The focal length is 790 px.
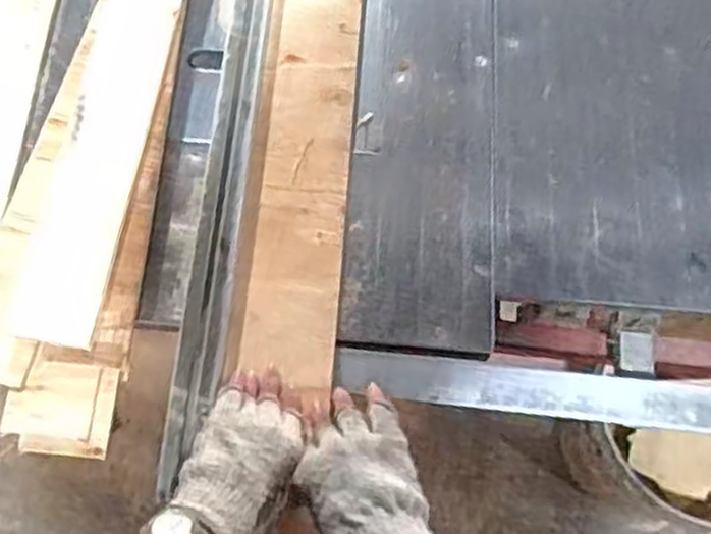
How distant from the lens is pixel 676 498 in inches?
46.73

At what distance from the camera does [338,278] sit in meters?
0.728

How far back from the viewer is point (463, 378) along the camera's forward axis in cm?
71.5

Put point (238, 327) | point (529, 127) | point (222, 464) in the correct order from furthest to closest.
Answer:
point (529, 127) → point (238, 327) → point (222, 464)

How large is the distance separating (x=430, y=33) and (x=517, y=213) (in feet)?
0.703

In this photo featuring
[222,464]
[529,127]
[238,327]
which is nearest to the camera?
[222,464]

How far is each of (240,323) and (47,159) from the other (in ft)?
0.802

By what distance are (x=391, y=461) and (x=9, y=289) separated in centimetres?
37.3

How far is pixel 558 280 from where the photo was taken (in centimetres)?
74.5

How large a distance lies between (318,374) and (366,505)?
0.146 m

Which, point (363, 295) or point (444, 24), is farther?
point (444, 24)

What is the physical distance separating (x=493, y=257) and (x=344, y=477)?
0.260 m

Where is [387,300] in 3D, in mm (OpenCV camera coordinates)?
(28, 29, 730)

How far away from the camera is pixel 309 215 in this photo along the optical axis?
29.33 inches

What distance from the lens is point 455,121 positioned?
30.89 inches

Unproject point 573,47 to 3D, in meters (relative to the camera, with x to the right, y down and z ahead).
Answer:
(0.226, -0.229, 0.814)

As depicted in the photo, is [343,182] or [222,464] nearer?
[222,464]

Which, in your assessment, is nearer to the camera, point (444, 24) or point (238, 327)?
point (238, 327)

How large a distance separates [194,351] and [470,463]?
0.796m

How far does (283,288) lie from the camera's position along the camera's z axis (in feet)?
2.372

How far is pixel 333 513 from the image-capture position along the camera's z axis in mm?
586

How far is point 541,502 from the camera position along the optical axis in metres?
1.342

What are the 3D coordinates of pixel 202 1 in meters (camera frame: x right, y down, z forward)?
(-0.165, -0.285, 0.808)
